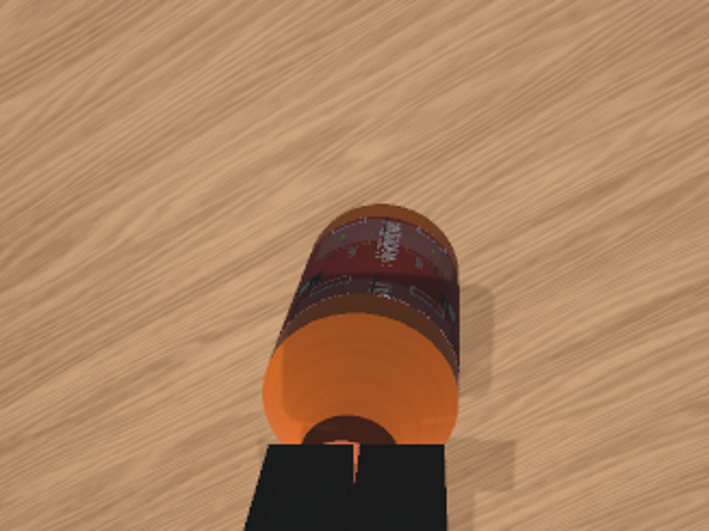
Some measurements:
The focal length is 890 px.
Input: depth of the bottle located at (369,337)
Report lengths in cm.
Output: 27.5cm
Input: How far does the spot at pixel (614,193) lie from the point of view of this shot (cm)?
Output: 35.7cm
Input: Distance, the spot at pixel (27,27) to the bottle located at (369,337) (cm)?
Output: 19.2cm
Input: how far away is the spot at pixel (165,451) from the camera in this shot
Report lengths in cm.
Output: 43.3cm
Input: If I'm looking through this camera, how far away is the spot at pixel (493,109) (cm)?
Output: 34.9cm
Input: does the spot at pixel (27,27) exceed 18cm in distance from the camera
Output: yes
